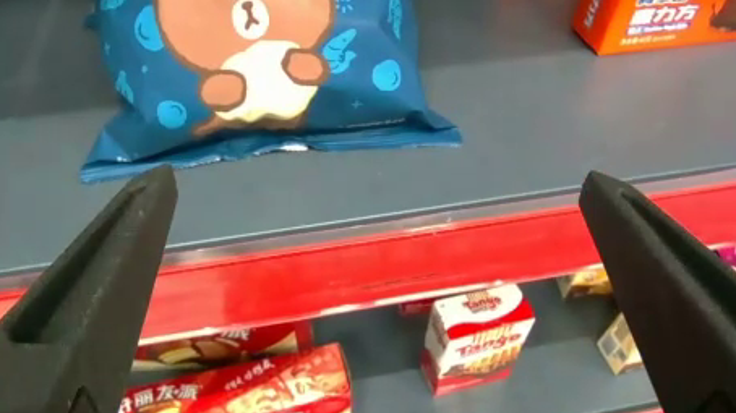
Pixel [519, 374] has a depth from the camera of 26 in.
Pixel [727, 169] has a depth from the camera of 12 in.
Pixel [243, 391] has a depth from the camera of 21 in.
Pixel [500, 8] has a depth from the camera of 17 in.
